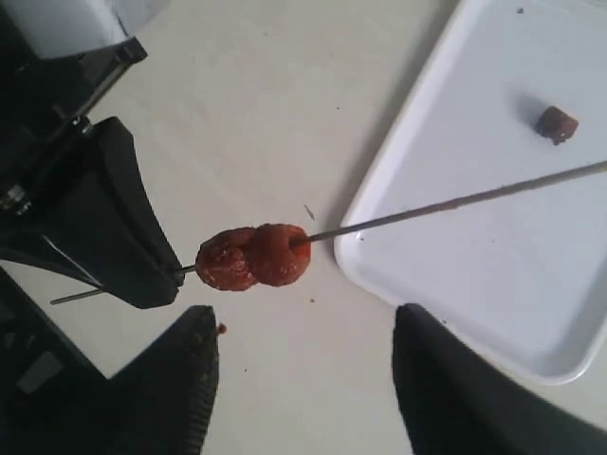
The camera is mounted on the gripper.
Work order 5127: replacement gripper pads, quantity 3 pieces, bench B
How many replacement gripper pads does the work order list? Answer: 3 pieces
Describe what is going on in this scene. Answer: A black gripper is next to a long, thin skewer that has reddish-brown pieces threaded onto it. Below it is a pale surface with a white tray on the right, and a small dark reddish piece sits in the tray. Two blurry dark gripper fingers reach in from the bottom edge of the photo.
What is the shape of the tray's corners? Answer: Rounded
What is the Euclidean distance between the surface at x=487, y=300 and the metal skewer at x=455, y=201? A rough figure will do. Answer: I'd say 8 centimetres.
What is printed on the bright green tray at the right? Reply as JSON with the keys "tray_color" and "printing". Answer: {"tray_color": "white, not green", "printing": "none visible"}
